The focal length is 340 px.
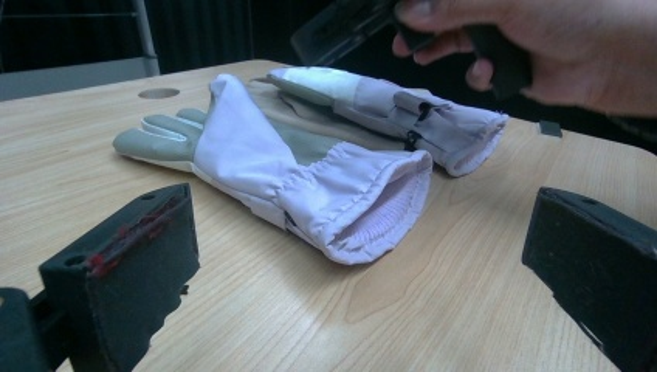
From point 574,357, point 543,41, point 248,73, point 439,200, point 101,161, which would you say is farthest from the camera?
point 248,73

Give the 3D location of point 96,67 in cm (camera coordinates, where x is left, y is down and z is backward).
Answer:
(62.3, -32.0, -89.6)

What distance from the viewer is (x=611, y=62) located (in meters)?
0.170

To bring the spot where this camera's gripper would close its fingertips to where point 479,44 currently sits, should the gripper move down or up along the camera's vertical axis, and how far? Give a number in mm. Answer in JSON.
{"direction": "up", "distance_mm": 90}

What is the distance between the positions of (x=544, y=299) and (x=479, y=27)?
0.491 feet

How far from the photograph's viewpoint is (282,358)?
0.137 metres

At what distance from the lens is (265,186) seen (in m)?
0.194

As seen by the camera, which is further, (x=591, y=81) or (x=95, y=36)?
(x=95, y=36)

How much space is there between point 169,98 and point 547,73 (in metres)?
0.398

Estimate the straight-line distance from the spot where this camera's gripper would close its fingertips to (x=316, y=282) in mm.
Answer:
74

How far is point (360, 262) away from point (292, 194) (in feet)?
0.167

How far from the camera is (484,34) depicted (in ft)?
0.620

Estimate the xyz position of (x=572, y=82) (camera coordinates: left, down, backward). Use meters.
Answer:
(-0.135, -0.057, -0.185)

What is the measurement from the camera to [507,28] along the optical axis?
17.9 cm

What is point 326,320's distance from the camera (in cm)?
15.4

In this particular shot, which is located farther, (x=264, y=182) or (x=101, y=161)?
(x=101, y=161)

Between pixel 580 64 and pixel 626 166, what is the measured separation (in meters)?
0.190

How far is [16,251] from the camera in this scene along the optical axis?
0.598 ft

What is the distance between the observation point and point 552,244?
7.6 centimetres

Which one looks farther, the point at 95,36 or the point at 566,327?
the point at 95,36

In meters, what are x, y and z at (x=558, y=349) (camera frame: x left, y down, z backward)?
(-0.100, 0.071, -0.145)

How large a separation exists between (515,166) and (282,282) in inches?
9.17

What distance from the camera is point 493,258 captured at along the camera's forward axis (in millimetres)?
193

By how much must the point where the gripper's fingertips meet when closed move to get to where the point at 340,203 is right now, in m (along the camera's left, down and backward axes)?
(0.004, 0.002, -0.061)

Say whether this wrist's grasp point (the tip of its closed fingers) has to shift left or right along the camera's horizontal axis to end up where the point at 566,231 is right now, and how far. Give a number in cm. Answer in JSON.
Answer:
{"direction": "right", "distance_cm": 4.2}

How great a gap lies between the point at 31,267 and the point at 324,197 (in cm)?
15.6

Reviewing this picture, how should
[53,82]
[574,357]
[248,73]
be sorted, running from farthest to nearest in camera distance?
[53,82] > [248,73] > [574,357]
